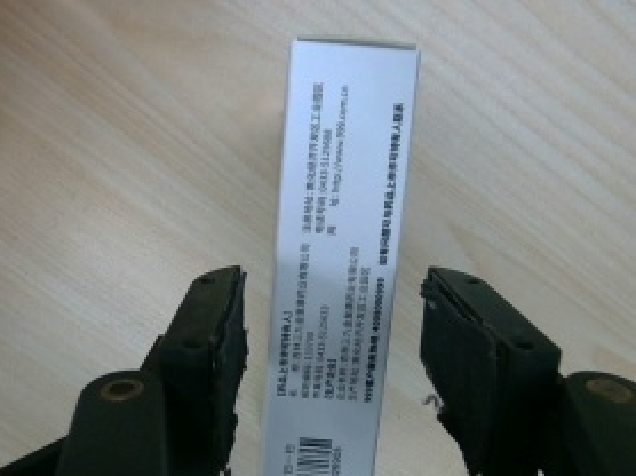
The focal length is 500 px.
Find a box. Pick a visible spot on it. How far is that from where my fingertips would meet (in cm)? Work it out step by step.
Where the fingertips would meet: pixel (329, 303), depth: about 11.2 cm
Box: pixel (353, 76), depth: about 10.7 cm
Forward = object depth - fingertip depth = 10.7 - 11.2 = -0.5 cm
Right of the fingertips: about 0.5 cm
Down from the fingertips: about -4.9 cm
Straight-line distance = sqrt(forward^2 + right^2 + down^2) = sqrt((-0.5)^2 + 0.5^2 + (-4.9)^2) = 5.0 cm
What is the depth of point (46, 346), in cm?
21.1
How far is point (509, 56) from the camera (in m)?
0.197
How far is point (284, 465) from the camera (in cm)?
12.0
